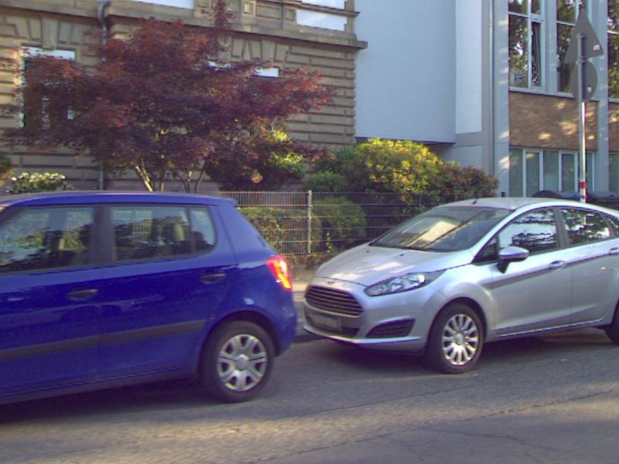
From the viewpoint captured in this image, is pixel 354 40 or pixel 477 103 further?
pixel 477 103

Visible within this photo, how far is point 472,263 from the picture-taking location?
6692mm

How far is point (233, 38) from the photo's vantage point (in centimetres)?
1794

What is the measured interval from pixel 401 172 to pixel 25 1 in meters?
8.79

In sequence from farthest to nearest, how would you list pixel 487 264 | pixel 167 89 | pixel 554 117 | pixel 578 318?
pixel 554 117, pixel 167 89, pixel 578 318, pixel 487 264

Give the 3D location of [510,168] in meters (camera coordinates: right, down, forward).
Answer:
(5.84, -1.81, 21.99)

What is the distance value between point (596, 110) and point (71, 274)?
72.6ft

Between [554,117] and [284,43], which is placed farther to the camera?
[554,117]

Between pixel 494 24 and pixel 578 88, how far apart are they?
10.6 m

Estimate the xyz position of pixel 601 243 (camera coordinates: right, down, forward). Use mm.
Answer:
(2990, 97, 7836)

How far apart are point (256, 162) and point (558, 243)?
25.4 ft

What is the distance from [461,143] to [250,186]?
9.34 metres

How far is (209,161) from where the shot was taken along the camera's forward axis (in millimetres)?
14688

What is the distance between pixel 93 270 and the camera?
16.0 feet

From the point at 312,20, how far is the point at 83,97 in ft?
30.8

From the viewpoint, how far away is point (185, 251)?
5295 mm

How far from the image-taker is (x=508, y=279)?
6.92 meters

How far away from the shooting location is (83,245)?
15.9 ft

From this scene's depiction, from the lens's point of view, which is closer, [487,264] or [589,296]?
[487,264]

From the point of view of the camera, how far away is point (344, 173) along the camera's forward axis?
1459 centimetres

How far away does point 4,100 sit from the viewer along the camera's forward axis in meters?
12.5

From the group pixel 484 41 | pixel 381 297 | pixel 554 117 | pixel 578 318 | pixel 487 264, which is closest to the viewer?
pixel 381 297

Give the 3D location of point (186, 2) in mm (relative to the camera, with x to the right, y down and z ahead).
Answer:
(-2951, -5269, 17178)
